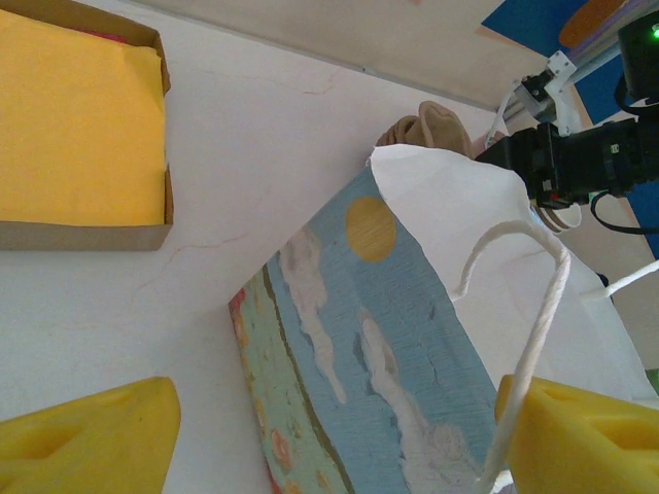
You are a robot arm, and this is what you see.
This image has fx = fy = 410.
Query: Tell me if the cardboard box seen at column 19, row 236 is further right than the fingers. Write 1 for yes and 0 for no.
Result: 0
Query: Tell me if the yellow sheet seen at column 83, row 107 is further right than the fingers. Write 1 for yes and 0 for no.
Result: 0
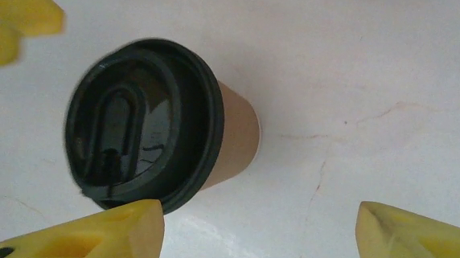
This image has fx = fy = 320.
Query: Tell me if the black lid is further right than the fingers. Write 1 for yes and 0 for no.
Result: 0
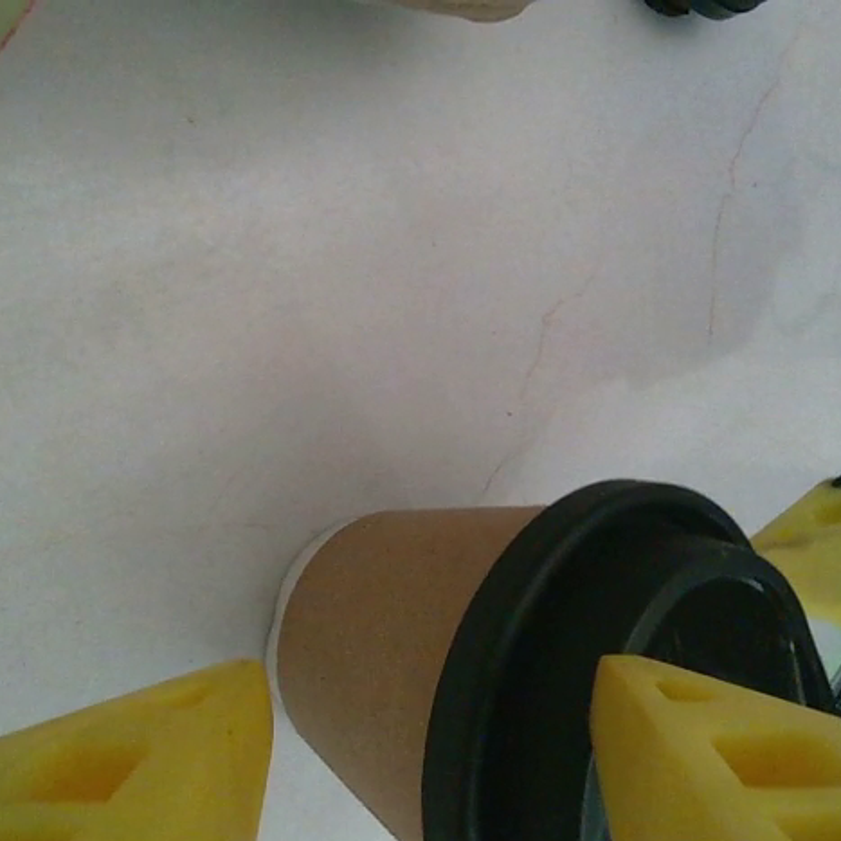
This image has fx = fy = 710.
Query: Tell me if the black lid seen at column 627, row 568 is further right than the fingers. Write 1 for yes and 0 for no.
Result: 1
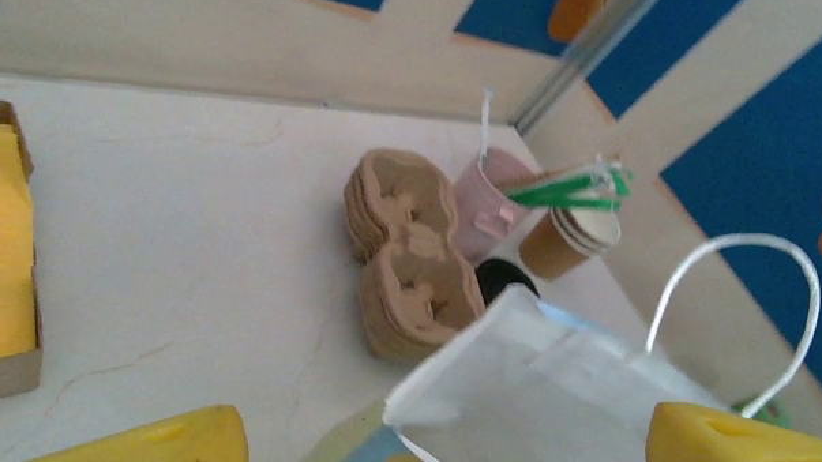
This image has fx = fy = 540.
Query: Tell me if the cardboard box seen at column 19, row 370 is further right than the fingers. Write 1 for yes and 0 for no.
Result: 0
